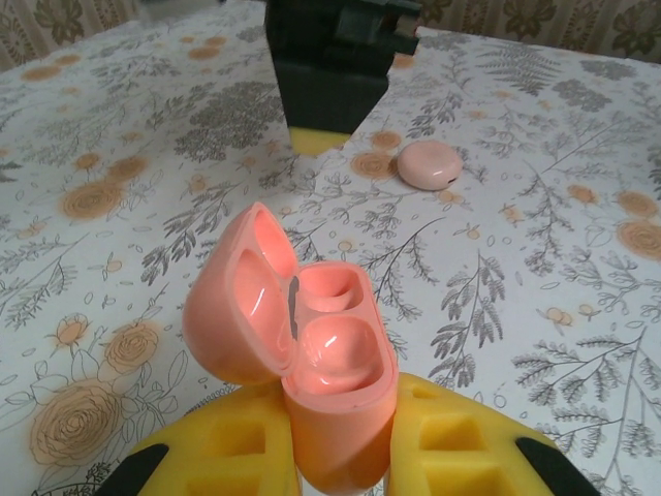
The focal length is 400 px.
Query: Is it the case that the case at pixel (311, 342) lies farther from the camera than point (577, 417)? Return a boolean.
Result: false
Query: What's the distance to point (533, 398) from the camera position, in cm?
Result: 19.8
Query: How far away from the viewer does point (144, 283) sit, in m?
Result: 0.246
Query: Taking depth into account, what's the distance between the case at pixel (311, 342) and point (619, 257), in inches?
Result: 10.5
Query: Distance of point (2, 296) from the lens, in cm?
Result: 23.9
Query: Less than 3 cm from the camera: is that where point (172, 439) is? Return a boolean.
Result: false
